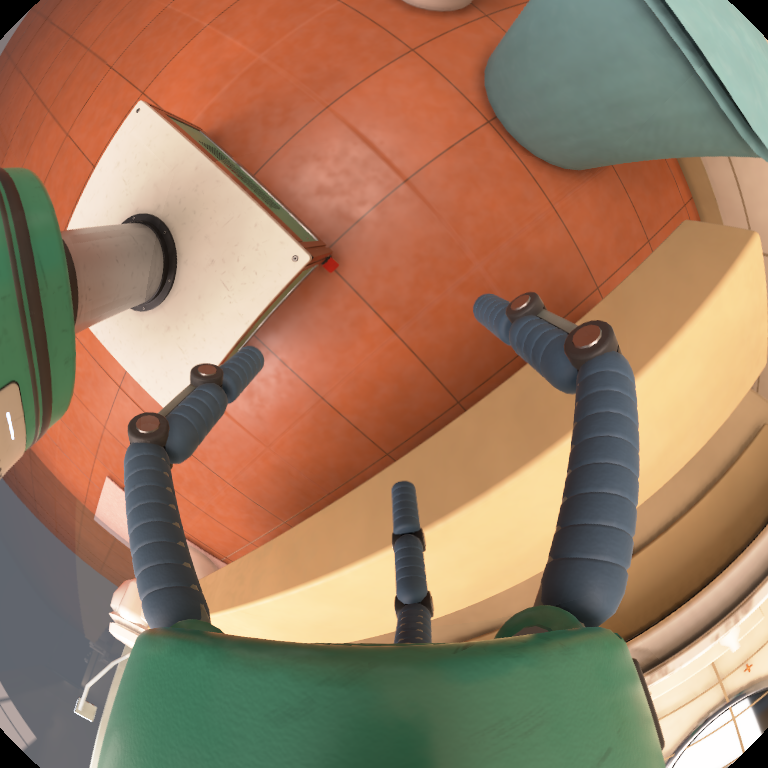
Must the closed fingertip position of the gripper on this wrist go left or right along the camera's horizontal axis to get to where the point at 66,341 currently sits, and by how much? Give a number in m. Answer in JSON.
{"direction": "left", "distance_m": 0.307}

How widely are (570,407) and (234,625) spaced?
2.184 feet

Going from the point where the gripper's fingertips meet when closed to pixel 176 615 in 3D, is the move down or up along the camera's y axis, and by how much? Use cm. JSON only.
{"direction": "down", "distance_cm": 4.0}

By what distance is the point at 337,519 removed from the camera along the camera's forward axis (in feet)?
1.272

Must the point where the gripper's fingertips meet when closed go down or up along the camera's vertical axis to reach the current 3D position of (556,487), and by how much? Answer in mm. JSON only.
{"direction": "down", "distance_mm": 92}

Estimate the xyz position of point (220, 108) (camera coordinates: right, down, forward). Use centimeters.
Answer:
(-45.5, -76.7, 53.4)

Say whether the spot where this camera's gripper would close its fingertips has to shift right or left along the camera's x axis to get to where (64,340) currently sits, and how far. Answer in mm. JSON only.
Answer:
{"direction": "left", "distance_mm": 306}

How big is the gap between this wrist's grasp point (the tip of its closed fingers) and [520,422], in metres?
0.181

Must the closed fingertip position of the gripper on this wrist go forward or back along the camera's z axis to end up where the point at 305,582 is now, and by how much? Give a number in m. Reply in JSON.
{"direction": "forward", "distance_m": 0.162}

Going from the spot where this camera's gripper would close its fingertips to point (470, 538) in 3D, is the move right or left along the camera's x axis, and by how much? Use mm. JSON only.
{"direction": "right", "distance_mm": 89}

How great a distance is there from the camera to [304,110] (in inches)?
22.37

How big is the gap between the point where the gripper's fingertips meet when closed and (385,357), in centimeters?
72.8

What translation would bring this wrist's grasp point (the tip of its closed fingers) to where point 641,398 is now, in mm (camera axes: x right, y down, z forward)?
(232, 7, 44)

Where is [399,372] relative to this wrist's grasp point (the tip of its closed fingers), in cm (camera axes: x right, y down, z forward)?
(4.8, -3.9, 74.6)

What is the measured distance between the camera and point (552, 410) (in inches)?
10.26

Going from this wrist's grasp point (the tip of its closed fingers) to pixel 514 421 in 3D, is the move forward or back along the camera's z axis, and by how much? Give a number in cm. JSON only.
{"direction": "forward", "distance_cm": 12.3}

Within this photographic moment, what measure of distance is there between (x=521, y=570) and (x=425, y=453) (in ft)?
0.675

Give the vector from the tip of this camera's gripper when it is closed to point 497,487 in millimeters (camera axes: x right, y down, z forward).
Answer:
(102, 85, 84)

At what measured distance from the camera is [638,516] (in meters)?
0.378

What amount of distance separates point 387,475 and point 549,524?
20.6 centimetres
